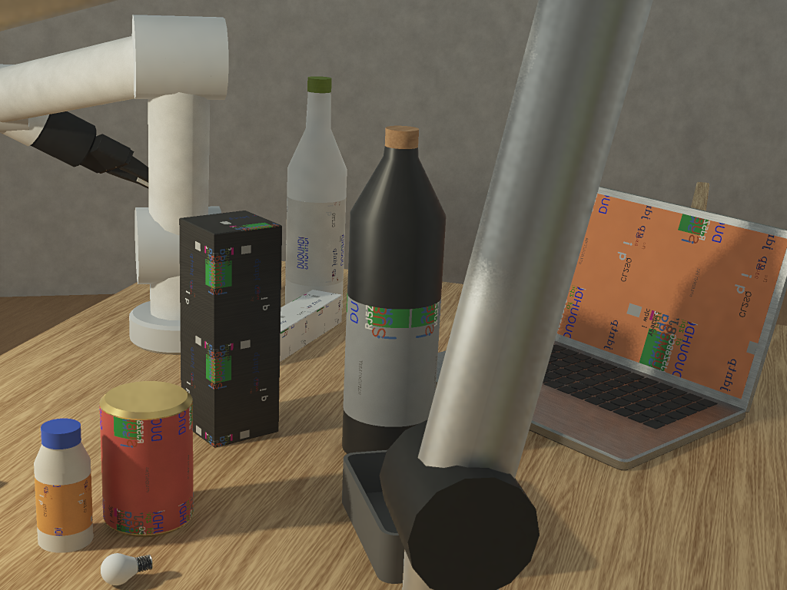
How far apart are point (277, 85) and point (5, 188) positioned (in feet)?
3.117

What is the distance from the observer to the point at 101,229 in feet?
12.710

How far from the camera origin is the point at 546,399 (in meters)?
1.228

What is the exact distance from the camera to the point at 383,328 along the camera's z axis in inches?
41.14

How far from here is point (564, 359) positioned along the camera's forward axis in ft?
4.419

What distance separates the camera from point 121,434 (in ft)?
2.984

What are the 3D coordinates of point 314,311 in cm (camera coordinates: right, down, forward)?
(-9.5, 2.0, 139.6)

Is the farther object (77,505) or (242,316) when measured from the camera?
(242,316)

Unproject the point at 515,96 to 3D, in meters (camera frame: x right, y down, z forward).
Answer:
(0.068, -0.110, 0.642)

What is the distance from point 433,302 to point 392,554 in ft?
0.860

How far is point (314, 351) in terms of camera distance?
1371mm

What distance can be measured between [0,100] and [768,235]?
0.935 m

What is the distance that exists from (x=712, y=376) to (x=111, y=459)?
0.665 m

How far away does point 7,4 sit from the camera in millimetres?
581

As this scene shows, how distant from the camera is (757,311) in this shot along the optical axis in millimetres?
1230

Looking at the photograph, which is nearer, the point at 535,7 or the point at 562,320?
the point at 562,320

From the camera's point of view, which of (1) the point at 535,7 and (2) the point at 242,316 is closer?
(2) the point at 242,316
